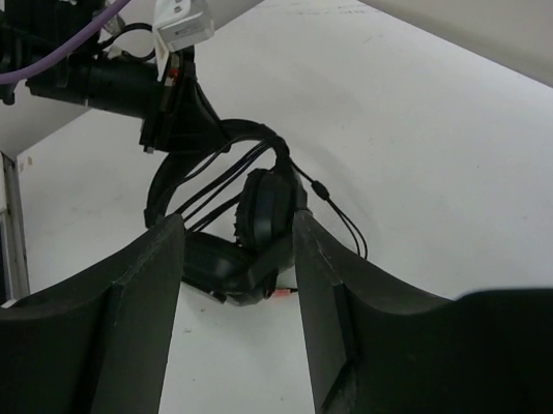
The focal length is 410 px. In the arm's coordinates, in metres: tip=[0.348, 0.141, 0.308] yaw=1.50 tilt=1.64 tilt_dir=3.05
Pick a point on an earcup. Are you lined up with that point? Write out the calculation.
Earcup: pixel (265, 209)
Where the gripper would land if lowered vertically: (346, 413)
Offset right in the picture ≈ -0.029 m
Offset up in the picture ≈ 0.121 m
Picture right, in the arm's axes = (cos(yaw), sin(yaw)) = (cos(1.50), sin(1.50)) = (0.071, 0.997)
Picture up, in the arm's axes = (-sin(yaw), cos(yaw)) = (-0.997, 0.071)
Move = offset right × picture right + offset up × picture up = -0.029 × (0.071, 0.997) + 0.121 × (-0.997, 0.071) = (-0.123, -0.020) m
Target = tip + move = (0.348, 0.141) + (-0.123, -0.020) = (0.225, 0.121) m
Distance to move = √((-0.123)² + (-0.020)²) = 0.125 m
Lined up (within 0.02 m)? 0.125 ≥ 0.02, so no
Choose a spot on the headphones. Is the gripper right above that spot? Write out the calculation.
Headphones: pixel (237, 271)
Where the gripper would land if lowered vertically: (346, 413)
Offset right in the picture ≈ -0.056 m
Offset up in the picture ≈ 0.076 m
Picture right, in the arm's axes = (cos(yaw), sin(yaw)) = (cos(1.50), sin(1.50)) = (0.071, 0.997)
Picture up, in the arm's axes = (-sin(yaw), cos(yaw)) = (-0.997, 0.071)
Move = offset right × picture right + offset up × picture up = -0.056 × (0.071, 0.997) + 0.076 × (-0.997, 0.071) = (-0.080, -0.050) m
Target = tip + move = (0.348, 0.141) + (-0.080, -0.050) = (0.268, 0.091) m
Distance to move = √((-0.080)² + (-0.050)²) = 0.094 m
Lined up (within 0.02 m)? 0.094 ≥ 0.02, so no
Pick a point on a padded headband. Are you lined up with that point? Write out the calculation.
Padded headband: pixel (175, 168)
Where the gripper would land if lowered vertically: (346, 413)
Offset right in the picture ≈ -0.130 m
Offset up in the picture ≈ 0.214 m
Picture right, in the arm's axes = (cos(yaw), sin(yaw)) = (cos(1.50), sin(1.50)) = (0.071, 0.997)
Picture up, in the arm's axes = (-sin(yaw), cos(yaw)) = (-0.997, 0.071)
Move = offset right × picture right + offset up × picture up = -0.130 × (0.071, 0.997) + 0.214 × (-0.997, 0.071) = (-0.223, -0.114) m
Target = tip + move = (0.348, 0.141) + (-0.223, -0.114) = (0.125, 0.027) m
Distance to move = √((-0.223)² + (-0.114)²) = 0.250 m
Lined up (within 0.02 m)? 0.250 ≥ 0.02, so no
